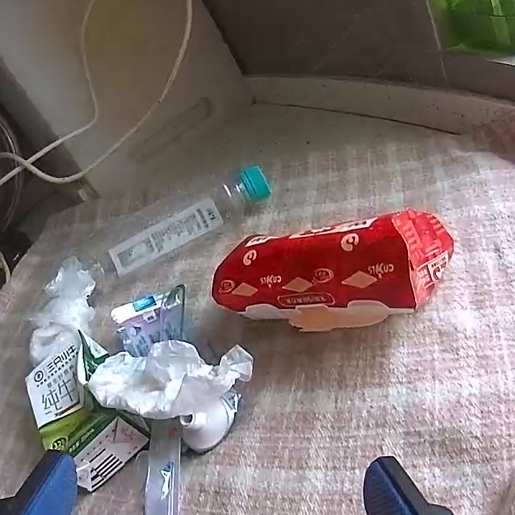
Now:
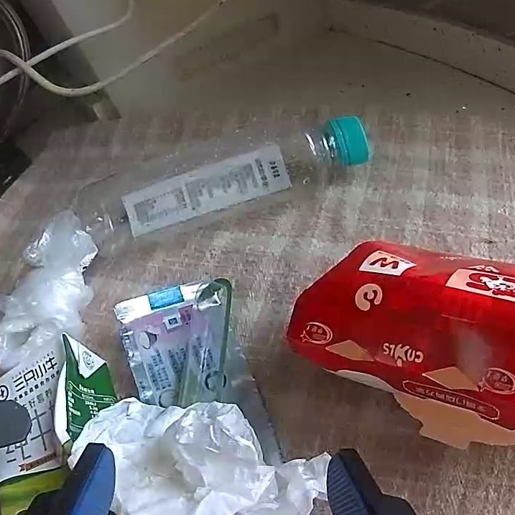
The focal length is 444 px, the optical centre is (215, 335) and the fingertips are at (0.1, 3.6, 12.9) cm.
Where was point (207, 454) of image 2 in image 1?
[169, 359]
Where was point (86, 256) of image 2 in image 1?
[88, 287]
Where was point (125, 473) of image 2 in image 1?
[123, 387]
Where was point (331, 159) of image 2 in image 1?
[243, 198]
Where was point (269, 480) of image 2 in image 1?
[209, 370]
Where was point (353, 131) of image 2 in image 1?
[256, 176]
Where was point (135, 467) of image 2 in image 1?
[129, 387]
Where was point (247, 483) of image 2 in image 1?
[195, 371]
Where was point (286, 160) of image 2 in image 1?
[218, 206]
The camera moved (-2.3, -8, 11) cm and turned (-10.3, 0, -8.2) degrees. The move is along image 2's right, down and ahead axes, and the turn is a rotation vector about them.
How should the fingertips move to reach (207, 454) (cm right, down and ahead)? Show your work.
Match in image 1: (169, 359)
Lens distortion: small
Corrected for the turn = (169, 359) rotated by (10.3, 0, 8.2) degrees = (171, 272)
Parallax in y = 272 - 454 = -182 px
Pixels from centre = 272 - 335 = -63 px
Depth = (focal length * move down - pixels from centre * move ahead) / parallax = (444 * (-8) - (-63) * 11) / (-182) = (-3552 - (-693)) / (-182) = -2859 / (-182) = 15.7 cm
Right of the camera = (x - centre x) * depth / focal length = (207 - 215) * 15.7 / 444 = -0.3 cm
Down from the camera = (y - centre y) * depth / focal length = (454 - 335) * 15.7 / 444 = 4.2 cm
Offset = (right, down, depth) - fingertips = (-0.3, 4.2, 15.7) - (0.1, 3.6, 12.9) = (-0.4, 0.6, 2.8) cm
Would the fingertips close on that exact spot? no
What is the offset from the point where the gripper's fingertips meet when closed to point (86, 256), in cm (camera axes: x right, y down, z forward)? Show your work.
Match in image 1: (88, 287)
Lens distortion: small
Corrected for the turn = (88, 287) rotated by (10.3, 0, 8.2) degrees = (97, 185)
Parallax in y = 185 - 256 = -71 px
Pixels from centre = 185 - 335 = -150 px
Depth = (focal length * move down - pixels from centre * move ahead) / parallax = (444 * (-8) - (-150) * 11) / (-71) = (-3552 - (-1650)) / (-71) = -1902 / (-71) = 26.8 cm
Right of the camera ~ -8.1 cm
Down from the camera ~ -5.0 cm
Offset = (right, down, depth) - fingertips = (-8.1, -5.0, 26.8) - (0.1, 3.6, 12.9) = (-8.2, -8.6, 13.9) cm
Would the fingertips close on that exact spot? no
